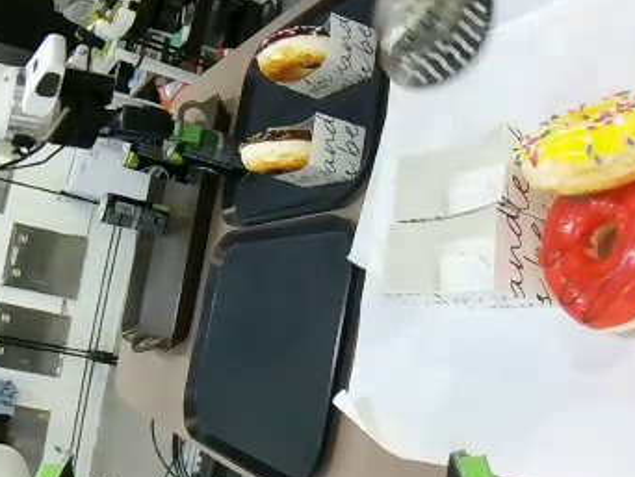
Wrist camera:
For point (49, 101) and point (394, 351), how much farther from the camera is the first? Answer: The difference in camera distance, point (49, 101) minus point (394, 351), is 0.17 metres.
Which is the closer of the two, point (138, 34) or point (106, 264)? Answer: Depth-wise, of point (138, 34) and point (106, 264), the nearer is point (138, 34).
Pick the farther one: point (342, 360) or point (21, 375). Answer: Comparing how far point (342, 360) and point (21, 375) are from the camera, the farther is point (21, 375).
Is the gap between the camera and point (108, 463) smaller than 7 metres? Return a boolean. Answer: true
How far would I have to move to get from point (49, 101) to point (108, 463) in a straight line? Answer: From point (49, 101) to point (108, 463) it is 3.35 metres.
